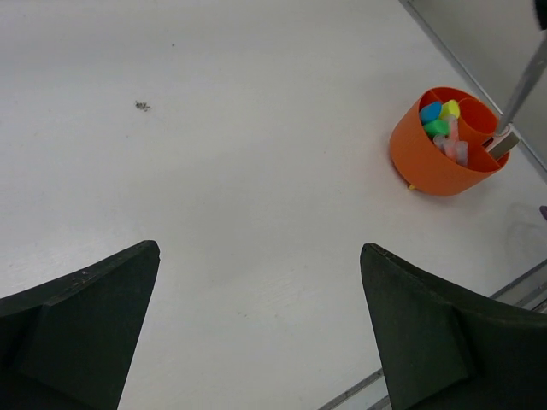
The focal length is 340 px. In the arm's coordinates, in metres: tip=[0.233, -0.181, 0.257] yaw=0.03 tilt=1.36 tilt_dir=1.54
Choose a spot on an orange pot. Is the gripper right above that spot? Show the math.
Orange pot: at (424, 166)
Spot straight below the gripper: (209, 325)
Offset right in the image ≈ 0.269 m
Offset up in the image ≈ 0.209 m
Image right, in the arm's axes = (cos(yaw), sin(yaw)) = (cos(0.03), sin(0.03)) = (1.000, 0.030)
Image up, in the arm's axes = (-sin(yaw), cos(yaw)) = (-0.030, 1.000)
Move = offset right × image right + offset up × image up = 0.269 × (1.000, 0.030) + 0.209 × (-0.030, 1.000) = (0.263, 0.217) m
Goal = tip + move = (0.233, -0.181) + (0.263, 0.217) = (0.496, 0.036) m
Length of the move = √(0.263² + 0.217²) = 0.341 m
Lined up (within 0.02 m)? 0.341 ≥ 0.02, so no
